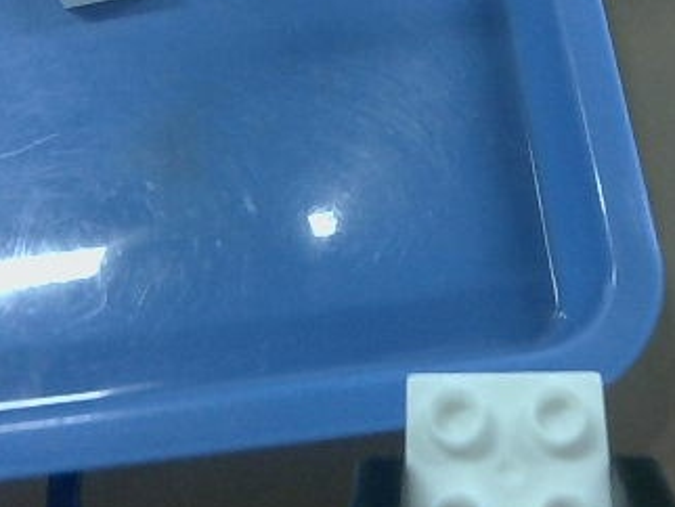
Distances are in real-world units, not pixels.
The distance of point (623,252) from point (143,430) is about 12.6 centimeters.
Point (602,269) appears at a camera distance of 24.2 centimeters.
The distance separating point (523,130) and point (110,183) is roughly 12.9 centimeters.
Checking point (623,252) against point (248,53), the farther from the camera turns out to be point (248,53).
Depth-wise, of point (143,430) and point (523,130), the nearer is point (143,430).
